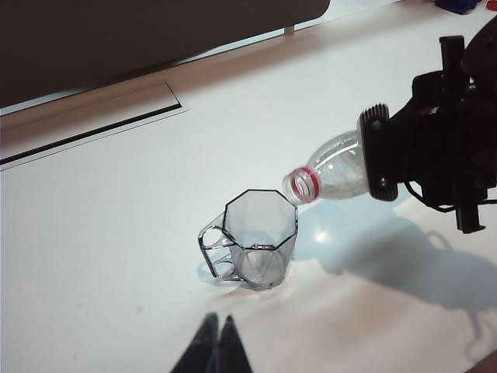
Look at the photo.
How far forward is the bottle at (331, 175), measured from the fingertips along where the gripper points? about 22.0 centimeters
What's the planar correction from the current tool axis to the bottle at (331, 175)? 7.7 centimeters to the right, 6.5 centimeters down
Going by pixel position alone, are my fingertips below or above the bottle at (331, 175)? below
